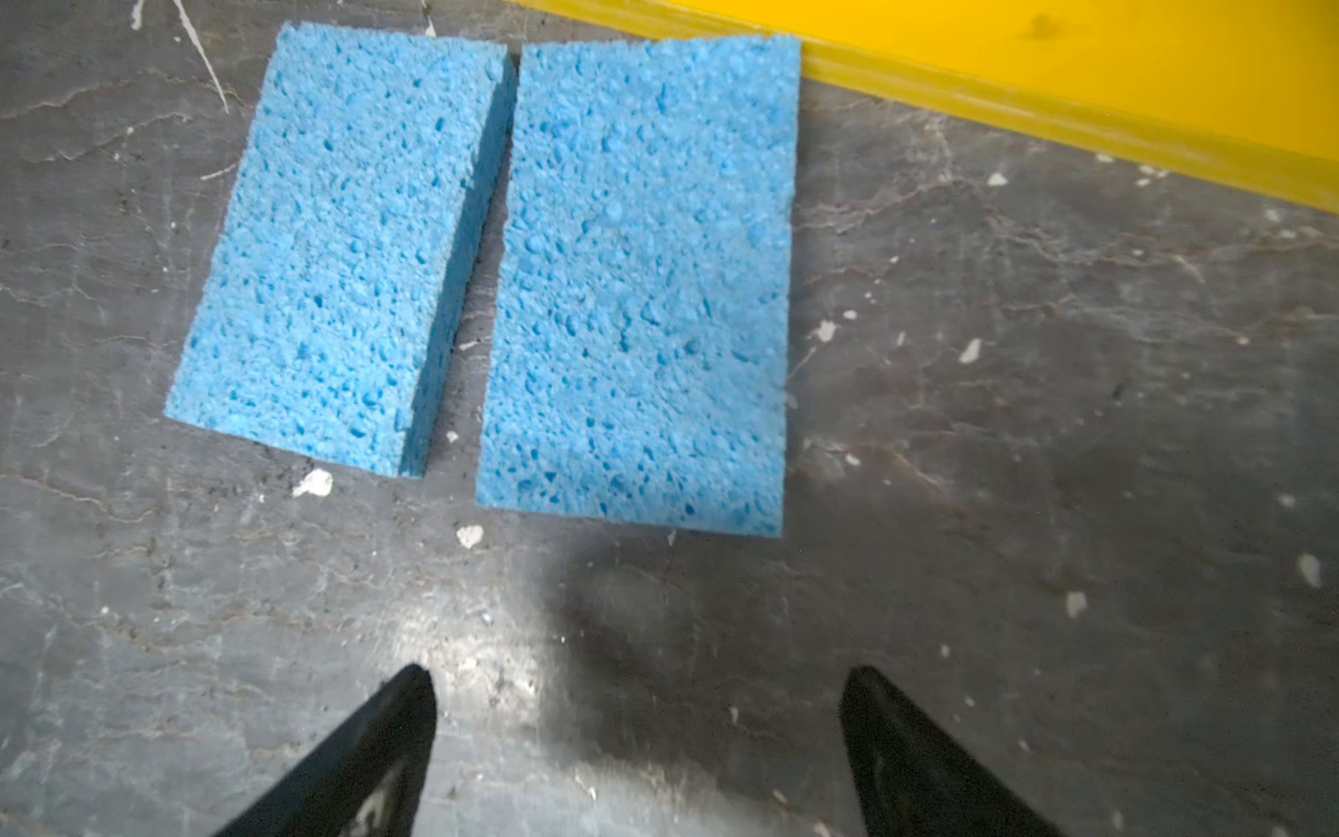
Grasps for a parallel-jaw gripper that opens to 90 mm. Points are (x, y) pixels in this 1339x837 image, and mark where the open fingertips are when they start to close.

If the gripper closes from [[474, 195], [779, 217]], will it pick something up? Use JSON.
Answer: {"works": false, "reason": "blocked"}

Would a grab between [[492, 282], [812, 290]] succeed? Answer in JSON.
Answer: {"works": true}

